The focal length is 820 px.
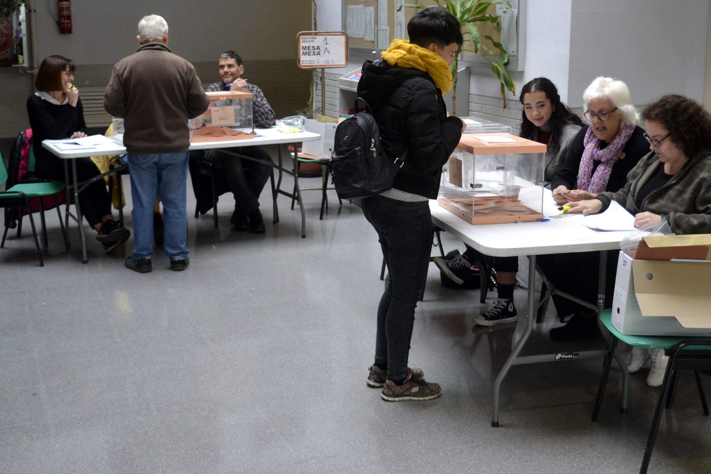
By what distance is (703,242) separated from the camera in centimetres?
267

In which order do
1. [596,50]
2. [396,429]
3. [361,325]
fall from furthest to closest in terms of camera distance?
[596,50], [361,325], [396,429]

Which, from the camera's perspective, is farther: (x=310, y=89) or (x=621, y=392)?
(x=310, y=89)

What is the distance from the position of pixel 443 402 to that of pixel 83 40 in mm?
9140

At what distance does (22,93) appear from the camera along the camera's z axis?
422 inches

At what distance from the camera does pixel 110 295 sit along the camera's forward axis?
4.75 m

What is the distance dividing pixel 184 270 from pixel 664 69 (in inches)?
131

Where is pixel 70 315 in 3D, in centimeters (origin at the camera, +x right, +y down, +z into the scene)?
(-152, 42, 442)

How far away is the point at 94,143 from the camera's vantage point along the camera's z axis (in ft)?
18.0

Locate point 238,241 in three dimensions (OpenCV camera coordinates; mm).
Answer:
(-850, 30, 5950)

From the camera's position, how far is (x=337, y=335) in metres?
4.06

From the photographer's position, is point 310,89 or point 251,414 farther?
point 310,89

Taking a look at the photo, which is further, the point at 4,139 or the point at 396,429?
the point at 4,139

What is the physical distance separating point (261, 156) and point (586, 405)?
376cm

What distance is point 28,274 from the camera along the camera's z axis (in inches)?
204

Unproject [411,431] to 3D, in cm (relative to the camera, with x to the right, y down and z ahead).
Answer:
(21, 73, 309)

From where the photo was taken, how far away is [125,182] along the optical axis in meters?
8.12

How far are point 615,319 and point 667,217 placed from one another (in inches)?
18.8

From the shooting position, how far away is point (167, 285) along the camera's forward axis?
494 cm

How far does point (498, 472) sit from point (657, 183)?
1.41 metres

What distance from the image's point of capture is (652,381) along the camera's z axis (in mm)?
3410

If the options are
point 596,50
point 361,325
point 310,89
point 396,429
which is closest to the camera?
point 396,429

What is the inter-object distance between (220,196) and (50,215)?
55.4 inches
